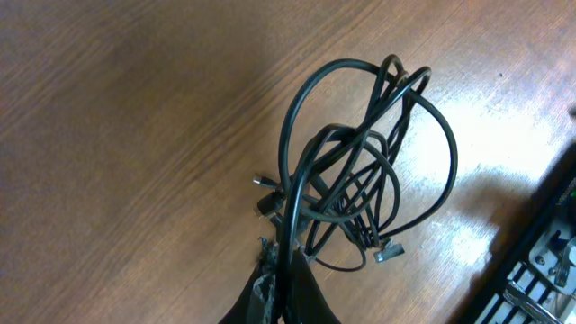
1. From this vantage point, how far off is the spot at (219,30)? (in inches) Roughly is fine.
Depth: 13 inches.
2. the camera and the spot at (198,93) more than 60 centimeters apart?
No
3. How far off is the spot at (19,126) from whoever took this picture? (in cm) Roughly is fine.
The depth is 29 centimeters.
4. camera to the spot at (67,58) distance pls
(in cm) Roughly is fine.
That's 30 centimeters.
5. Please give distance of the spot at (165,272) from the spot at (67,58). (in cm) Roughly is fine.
About 24 centimeters, straight-line.
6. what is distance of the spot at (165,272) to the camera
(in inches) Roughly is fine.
The spot at (165,272) sits about 12 inches away.
